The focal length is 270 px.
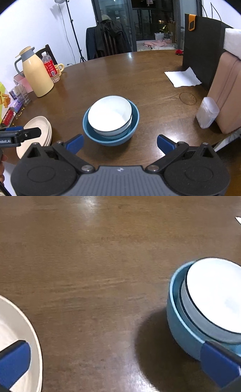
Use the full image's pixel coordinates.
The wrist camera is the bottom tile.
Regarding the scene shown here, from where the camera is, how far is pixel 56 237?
0.44 meters

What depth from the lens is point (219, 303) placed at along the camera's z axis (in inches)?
11.55

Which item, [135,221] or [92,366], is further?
[135,221]

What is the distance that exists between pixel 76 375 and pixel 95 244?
0.23 metres

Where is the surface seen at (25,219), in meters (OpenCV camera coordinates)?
(-0.175, -0.137, 0.461)

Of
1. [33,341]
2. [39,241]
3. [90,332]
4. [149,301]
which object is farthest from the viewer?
[39,241]

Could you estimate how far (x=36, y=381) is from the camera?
251mm

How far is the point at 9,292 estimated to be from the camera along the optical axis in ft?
1.14

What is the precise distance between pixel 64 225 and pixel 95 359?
0.26 metres

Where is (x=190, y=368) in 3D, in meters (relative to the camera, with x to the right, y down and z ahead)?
(0.090, 0.096, 0.328)

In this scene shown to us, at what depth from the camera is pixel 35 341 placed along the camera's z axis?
0.892 feet

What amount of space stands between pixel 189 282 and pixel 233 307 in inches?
2.45

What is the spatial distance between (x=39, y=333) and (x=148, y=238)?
0.27 m

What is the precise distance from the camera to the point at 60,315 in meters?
0.34

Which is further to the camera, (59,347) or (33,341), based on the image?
(59,347)

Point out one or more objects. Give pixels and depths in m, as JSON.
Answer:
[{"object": "round wooden table", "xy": [82, 209], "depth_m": 0.512}]

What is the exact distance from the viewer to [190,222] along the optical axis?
56.1 cm

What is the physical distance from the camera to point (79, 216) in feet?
1.62
